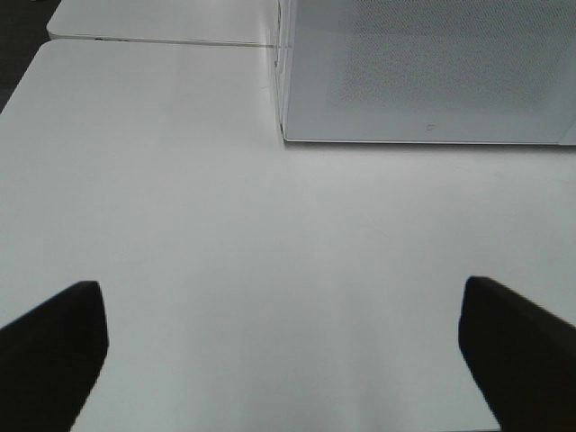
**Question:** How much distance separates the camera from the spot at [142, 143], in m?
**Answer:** ~0.529 m.

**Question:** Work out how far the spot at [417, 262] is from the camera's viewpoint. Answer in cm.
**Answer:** ~42.4 cm.

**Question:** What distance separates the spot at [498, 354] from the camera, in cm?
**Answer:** ~10.4 cm.

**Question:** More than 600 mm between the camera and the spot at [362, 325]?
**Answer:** No.

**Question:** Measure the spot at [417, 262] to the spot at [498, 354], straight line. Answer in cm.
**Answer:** ~33.0 cm.

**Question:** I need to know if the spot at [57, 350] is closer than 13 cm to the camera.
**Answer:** Yes.

